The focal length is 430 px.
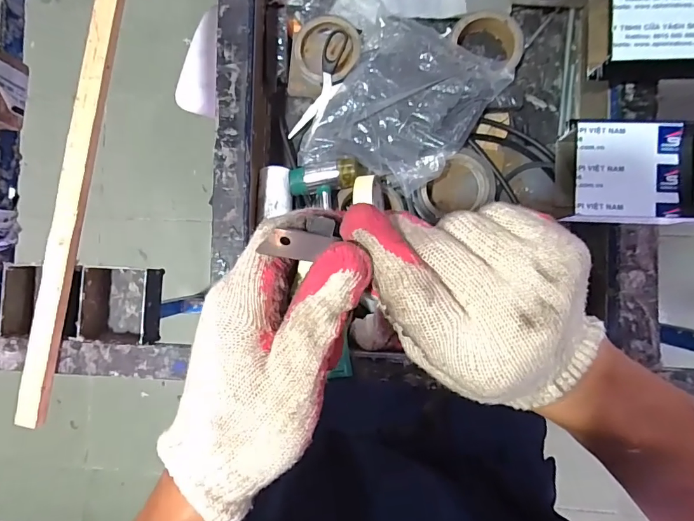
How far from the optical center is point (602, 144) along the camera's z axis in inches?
18.54

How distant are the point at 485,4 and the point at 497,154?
0.706 ft

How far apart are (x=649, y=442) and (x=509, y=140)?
0.475 meters

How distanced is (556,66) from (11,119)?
742mm

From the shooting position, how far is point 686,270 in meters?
1.395

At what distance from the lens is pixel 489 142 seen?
24.79 inches

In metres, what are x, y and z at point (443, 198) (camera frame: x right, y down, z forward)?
(0.143, -0.093, 0.657)

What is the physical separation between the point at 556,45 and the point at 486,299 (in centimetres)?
59.9

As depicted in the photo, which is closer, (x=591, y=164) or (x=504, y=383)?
(x=504, y=383)

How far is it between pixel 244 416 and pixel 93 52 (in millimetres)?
550

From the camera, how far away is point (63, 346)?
0.536 metres

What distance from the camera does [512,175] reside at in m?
0.612

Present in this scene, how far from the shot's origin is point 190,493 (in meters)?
0.191

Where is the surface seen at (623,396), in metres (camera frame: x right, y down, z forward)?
(0.148, 0.073, 0.241)

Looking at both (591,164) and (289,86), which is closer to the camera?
(591,164)

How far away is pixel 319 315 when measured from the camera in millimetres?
195

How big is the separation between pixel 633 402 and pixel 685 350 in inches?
30.94

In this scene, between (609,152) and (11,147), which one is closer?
(609,152)

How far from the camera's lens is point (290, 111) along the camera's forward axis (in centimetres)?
64.5

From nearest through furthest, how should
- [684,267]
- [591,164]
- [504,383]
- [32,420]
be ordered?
[504,383] < [591,164] < [32,420] < [684,267]

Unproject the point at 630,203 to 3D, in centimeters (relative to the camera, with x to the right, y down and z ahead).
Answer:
(29.4, -6.0, 46.8)

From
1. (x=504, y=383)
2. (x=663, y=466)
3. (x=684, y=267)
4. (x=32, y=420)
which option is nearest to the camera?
(x=504, y=383)

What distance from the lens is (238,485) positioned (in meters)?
0.195
